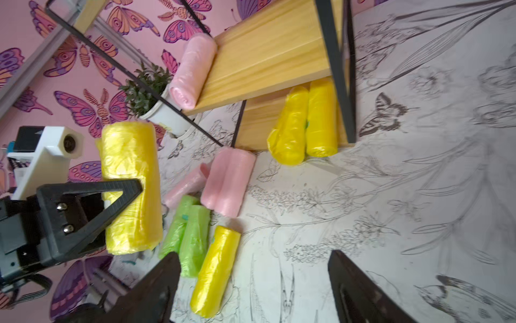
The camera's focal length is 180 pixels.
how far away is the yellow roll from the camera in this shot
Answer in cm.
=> 32.7 cm
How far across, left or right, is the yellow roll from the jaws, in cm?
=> left 7.0 cm
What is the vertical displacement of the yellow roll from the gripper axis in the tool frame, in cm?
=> down 22.4 cm
